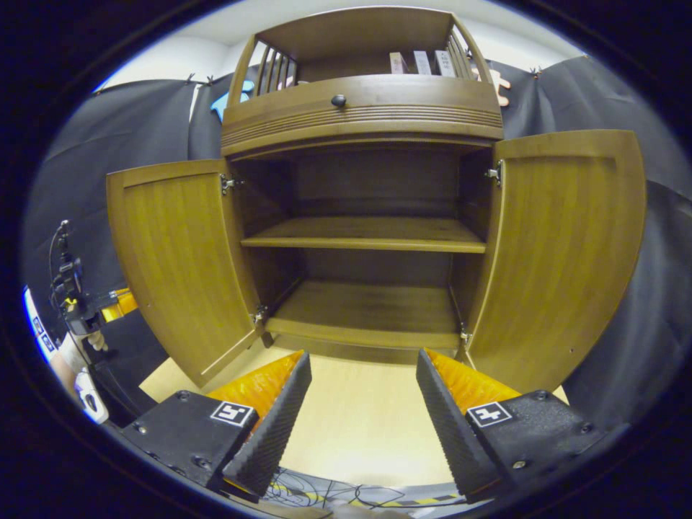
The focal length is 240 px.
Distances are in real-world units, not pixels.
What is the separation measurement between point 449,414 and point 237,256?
53.3 cm

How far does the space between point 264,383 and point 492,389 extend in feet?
0.381

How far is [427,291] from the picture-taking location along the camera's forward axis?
2.440 feet

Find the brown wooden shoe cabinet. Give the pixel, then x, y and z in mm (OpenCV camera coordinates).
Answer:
(362, 108), at (22, -301, 319)

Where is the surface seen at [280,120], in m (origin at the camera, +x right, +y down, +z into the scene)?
(-0.135, -0.307, 0.358)

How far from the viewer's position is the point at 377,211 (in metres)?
0.721

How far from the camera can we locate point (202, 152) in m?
0.705

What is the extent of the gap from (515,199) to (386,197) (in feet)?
1.533

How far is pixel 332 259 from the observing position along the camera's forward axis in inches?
33.13

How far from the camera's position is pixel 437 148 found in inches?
15.92

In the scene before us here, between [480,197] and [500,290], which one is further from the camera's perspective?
[480,197]

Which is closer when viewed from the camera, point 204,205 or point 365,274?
point 204,205

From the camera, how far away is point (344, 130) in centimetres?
34.2

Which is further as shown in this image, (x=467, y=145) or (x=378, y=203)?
(x=378, y=203)

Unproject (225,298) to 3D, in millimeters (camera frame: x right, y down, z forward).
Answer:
(-279, 98, 472)

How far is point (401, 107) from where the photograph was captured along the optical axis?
0.302m

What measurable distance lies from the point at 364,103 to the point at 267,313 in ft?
2.087

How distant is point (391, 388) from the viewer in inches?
18.57
